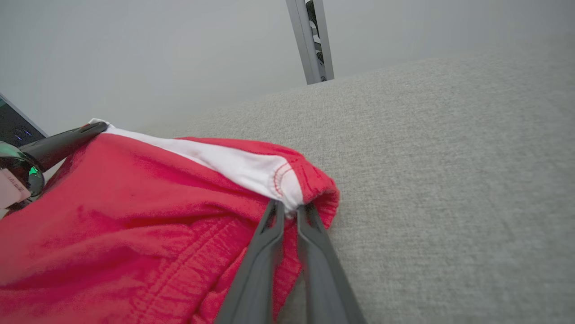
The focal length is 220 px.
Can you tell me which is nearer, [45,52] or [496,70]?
[496,70]

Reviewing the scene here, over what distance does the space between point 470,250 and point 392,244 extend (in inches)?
1.07

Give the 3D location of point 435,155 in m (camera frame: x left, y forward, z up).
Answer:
(-0.081, 0.119, 0.013)

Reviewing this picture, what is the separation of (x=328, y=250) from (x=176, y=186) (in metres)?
0.097

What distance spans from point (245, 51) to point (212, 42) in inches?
3.01

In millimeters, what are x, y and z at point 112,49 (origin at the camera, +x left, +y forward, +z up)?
(430, 526, 320)

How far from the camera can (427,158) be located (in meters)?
0.118

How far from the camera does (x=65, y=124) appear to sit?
28.24 inches

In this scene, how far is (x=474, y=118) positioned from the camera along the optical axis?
0.132 m

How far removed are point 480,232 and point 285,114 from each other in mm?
169

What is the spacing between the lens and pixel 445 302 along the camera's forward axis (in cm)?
7.2

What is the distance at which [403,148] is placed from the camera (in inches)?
5.09

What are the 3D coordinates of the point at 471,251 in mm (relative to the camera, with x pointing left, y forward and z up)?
(-69, 80, -27)

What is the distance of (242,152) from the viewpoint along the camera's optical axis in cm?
12.2

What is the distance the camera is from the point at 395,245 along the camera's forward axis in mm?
90

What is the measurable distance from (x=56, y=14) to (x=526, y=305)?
2.803 ft

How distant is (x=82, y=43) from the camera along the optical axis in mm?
521

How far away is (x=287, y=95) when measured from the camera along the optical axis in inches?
10.05

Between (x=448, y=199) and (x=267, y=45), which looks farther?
(x=267, y=45)

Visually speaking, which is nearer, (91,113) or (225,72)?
(225,72)

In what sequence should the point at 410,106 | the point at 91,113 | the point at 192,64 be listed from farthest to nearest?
1. the point at 91,113
2. the point at 192,64
3. the point at 410,106

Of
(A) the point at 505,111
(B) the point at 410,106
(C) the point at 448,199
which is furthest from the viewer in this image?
(B) the point at 410,106

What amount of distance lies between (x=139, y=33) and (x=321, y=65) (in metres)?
0.426
